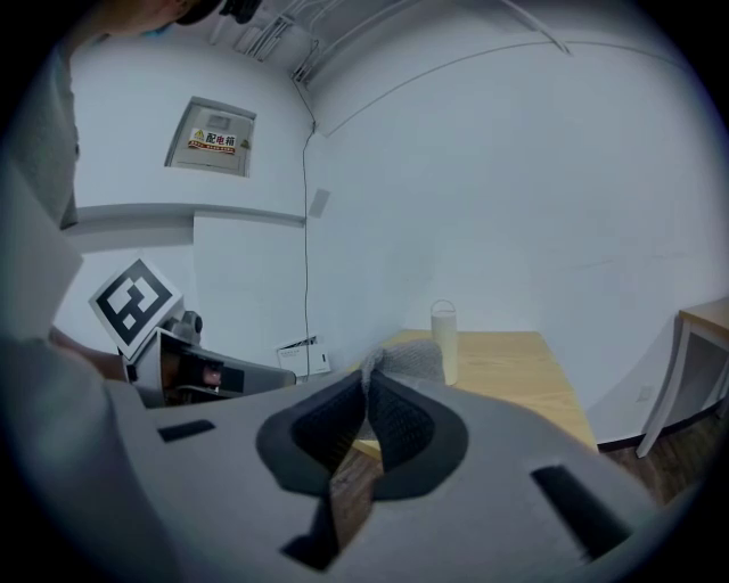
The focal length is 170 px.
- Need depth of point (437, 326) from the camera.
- The depth is 36.3 centimeters.
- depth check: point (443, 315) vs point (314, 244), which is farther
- Point (314, 244) is the farther one.
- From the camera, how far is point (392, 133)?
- Point (392, 133) sits about 72.8 centimeters away.
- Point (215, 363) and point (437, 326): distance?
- ~38.2 centimeters
